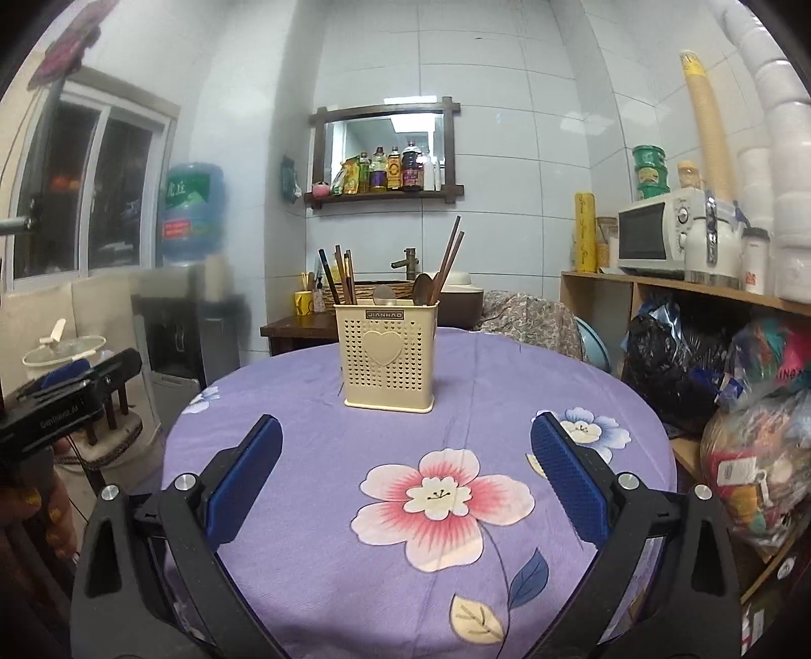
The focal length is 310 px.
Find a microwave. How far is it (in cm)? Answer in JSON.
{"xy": [654, 225], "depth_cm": 73.1}
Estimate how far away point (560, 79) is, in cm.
117.0
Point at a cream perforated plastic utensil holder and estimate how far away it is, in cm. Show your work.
Pixel: (386, 344)
Opposite edges: (341, 353), (432, 357)
Size in the image = √((432 − 341)² + (357 − 353)²) = 91 px
Physical size ≈ 13.1 cm
Distance from the camera = focal length × physical size ÷ size in the image = 310 × 13.1 ÷ 91 = 44.6 cm
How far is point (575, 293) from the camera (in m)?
1.39
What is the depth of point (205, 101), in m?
1.00
